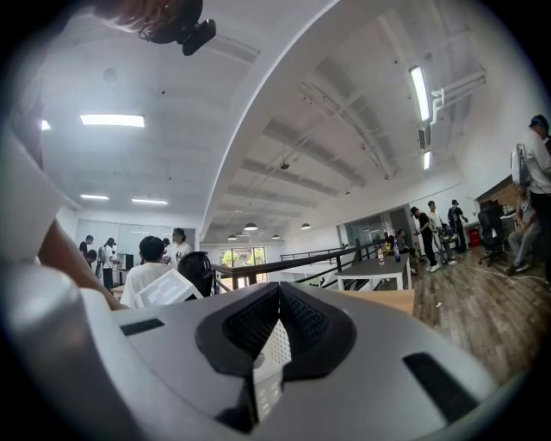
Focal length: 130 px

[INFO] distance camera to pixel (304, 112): 2.15 m
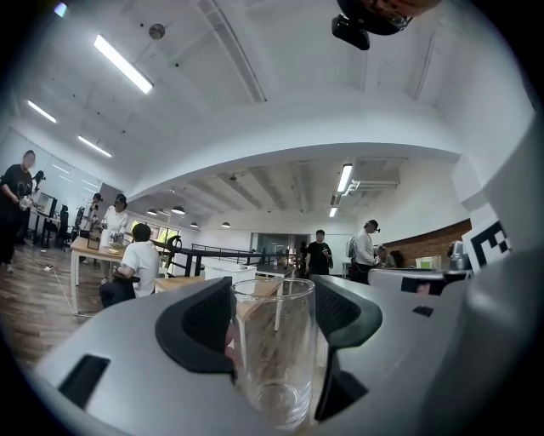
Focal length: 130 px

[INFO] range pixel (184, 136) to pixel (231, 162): 2.31 m
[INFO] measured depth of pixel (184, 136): 2.55 m
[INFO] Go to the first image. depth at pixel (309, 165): 4.10 m
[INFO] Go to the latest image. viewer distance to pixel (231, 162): 1.55 m
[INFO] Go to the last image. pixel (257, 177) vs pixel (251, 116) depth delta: 2.62 m
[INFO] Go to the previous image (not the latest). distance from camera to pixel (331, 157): 3.62 m
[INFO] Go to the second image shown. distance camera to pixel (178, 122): 2.30 m
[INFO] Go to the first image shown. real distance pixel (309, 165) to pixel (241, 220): 4.51 m
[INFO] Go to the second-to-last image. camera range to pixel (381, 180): 4.74 m
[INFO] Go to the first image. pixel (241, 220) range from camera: 6.88 m
